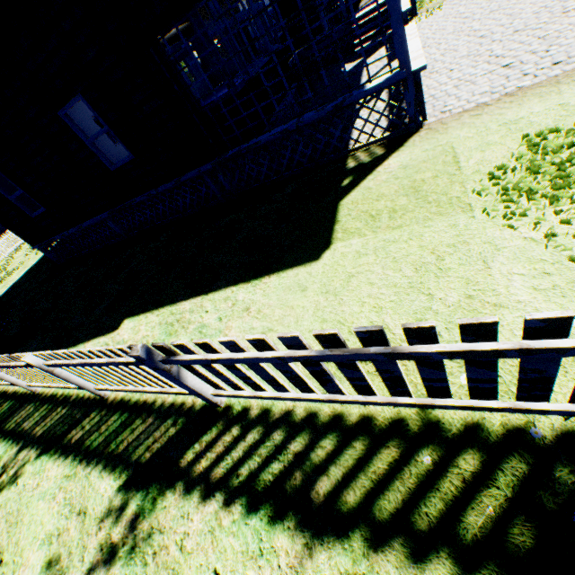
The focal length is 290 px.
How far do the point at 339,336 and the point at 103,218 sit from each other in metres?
10.5

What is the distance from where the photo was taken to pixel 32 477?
4250 mm

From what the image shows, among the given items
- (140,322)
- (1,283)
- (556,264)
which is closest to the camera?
(556,264)

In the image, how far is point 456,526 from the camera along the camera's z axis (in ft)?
6.32

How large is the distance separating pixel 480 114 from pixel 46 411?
30.7ft

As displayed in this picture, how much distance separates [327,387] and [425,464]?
91 cm

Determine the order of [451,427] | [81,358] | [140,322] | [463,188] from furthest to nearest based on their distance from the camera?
[140,322] → [463,188] → [81,358] → [451,427]

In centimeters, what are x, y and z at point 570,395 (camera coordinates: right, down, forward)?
(177, 68, 180)

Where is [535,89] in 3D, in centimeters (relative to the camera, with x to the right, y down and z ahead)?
(405, -323, 469)

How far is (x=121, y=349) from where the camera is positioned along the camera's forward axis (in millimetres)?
2938

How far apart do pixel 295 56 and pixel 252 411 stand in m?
5.94

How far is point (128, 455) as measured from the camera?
12.0 feet

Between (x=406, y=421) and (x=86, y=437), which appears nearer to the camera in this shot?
(x=406, y=421)

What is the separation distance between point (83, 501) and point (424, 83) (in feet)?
33.2

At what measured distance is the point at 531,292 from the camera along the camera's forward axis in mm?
2676

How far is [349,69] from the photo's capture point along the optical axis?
11.1m

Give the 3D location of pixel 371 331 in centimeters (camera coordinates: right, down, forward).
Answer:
(50, 26, 170)

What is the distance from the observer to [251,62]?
923 cm

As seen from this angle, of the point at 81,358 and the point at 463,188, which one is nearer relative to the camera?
the point at 81,358

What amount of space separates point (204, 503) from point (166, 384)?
1.38 m

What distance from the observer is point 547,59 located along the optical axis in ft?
16.7

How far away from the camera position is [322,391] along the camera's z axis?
300 centimetres

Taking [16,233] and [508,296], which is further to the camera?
[16,233]
